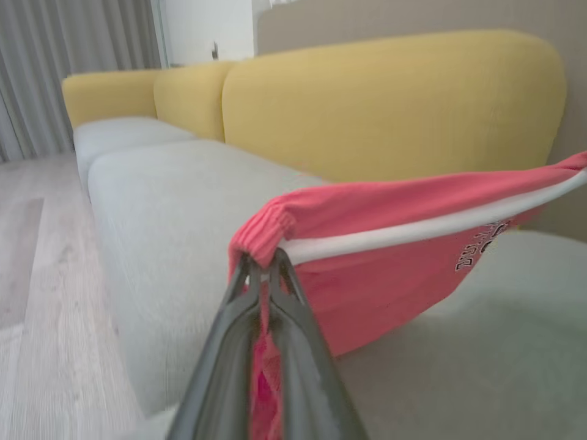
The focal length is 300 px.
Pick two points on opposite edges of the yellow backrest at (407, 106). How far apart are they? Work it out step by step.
Actual size ≈ 111.9 cm
Edges: (223, 123), (564, 93)
Size in pixels = √((564 − 223)² + (123 − 93)²) = 342 px
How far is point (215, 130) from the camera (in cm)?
144.6
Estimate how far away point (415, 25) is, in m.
0.852
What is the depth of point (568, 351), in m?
0.259
